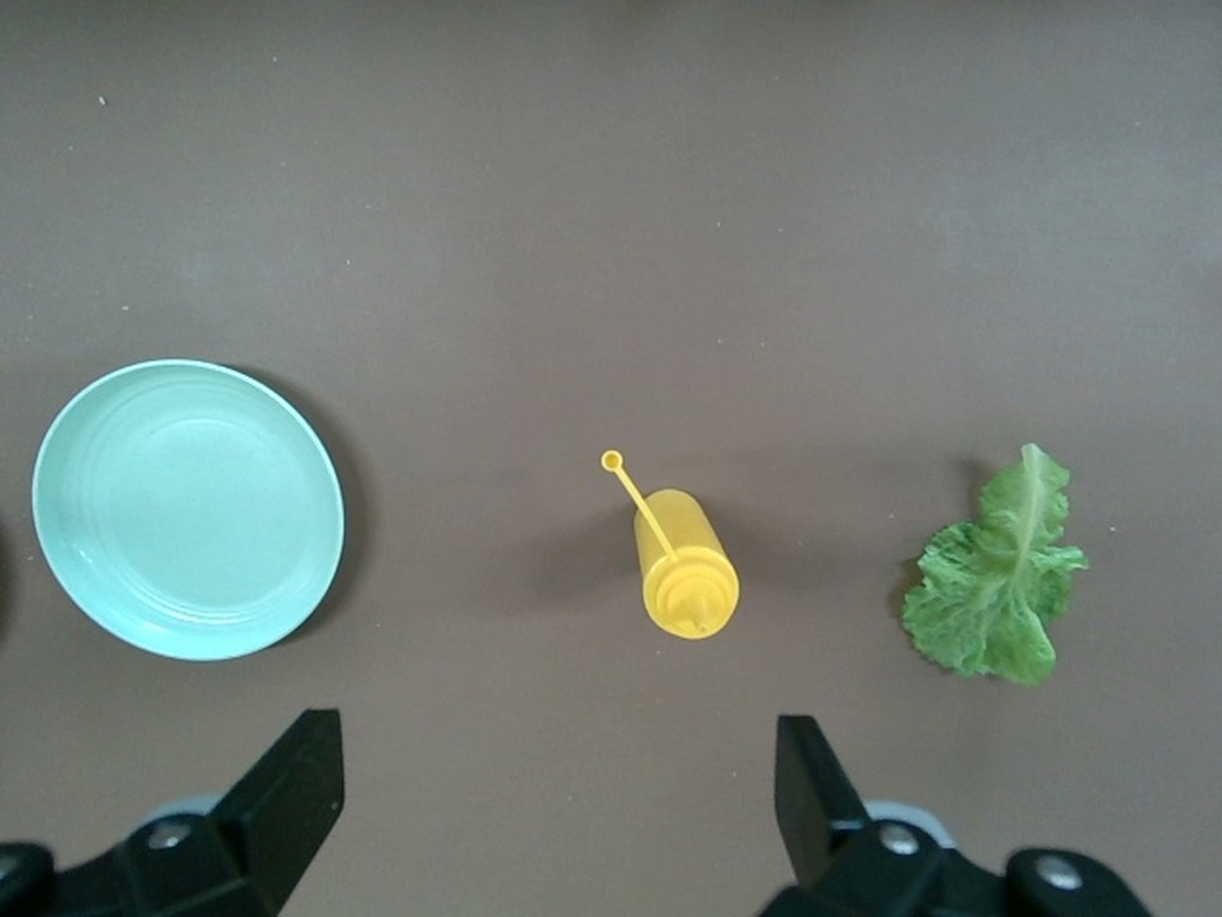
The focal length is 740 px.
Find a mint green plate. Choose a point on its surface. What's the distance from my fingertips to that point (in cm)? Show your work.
Where the fingertips would meet: pixel (567, 730), depth ≈ 16.4 cm
Mint green plate: pixel (188, 505), depth ≈ 49.2 cm
Forward = object depth - fingertip depth = 49.2 - 16.4 = 32.8 cm
Right of the fingertips ≈ -27.6 cm
Down from the fingertips ≈ -3.0 cm
Distance = sqrt(forward^2 + right^2 + down^2) = sqrt(32.8^2 + (-27.6)^2 + (-3.0)^2) = 43.0 cm
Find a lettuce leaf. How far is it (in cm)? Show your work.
Pixel: (995, 587)
Edge pixels: (932, 537), (1067, 583)
Span in pixels = sqrt((1067 - 932)^2 + (583 - 537)^2) = 143 px
Physical span ≈ 10.2 cm
Distance = focal length * physical span / span in pixels = 740 * 10.2 / 143 = 52.8 cm
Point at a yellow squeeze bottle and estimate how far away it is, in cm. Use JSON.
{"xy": [690, 574], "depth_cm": 35.4}
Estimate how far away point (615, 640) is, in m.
0.517
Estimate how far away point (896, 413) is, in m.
0.492
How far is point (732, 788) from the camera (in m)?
0.537
